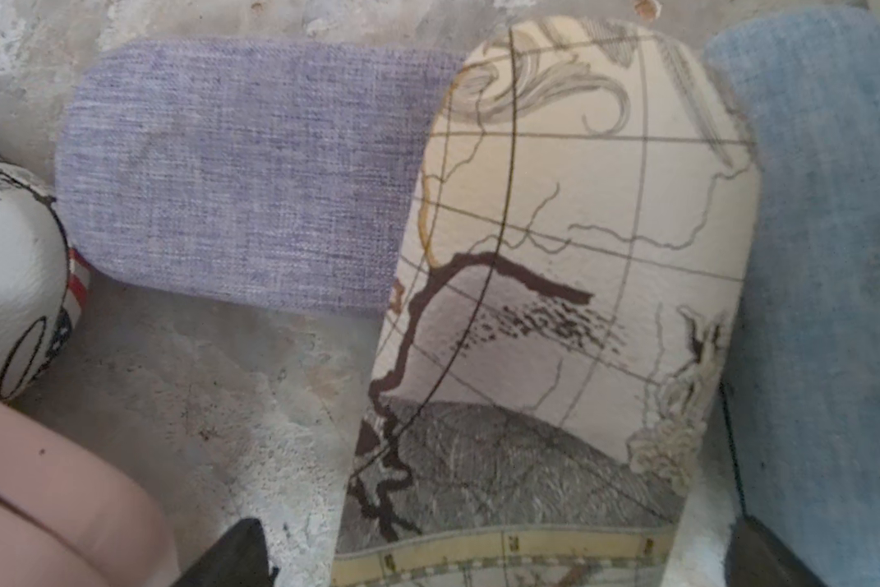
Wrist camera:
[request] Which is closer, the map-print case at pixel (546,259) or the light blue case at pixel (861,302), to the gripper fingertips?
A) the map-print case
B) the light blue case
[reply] A
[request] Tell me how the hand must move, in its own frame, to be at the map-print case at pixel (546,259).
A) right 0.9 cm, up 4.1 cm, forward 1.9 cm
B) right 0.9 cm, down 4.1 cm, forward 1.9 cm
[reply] A
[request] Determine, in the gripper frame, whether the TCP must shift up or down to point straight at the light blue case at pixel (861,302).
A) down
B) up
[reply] B
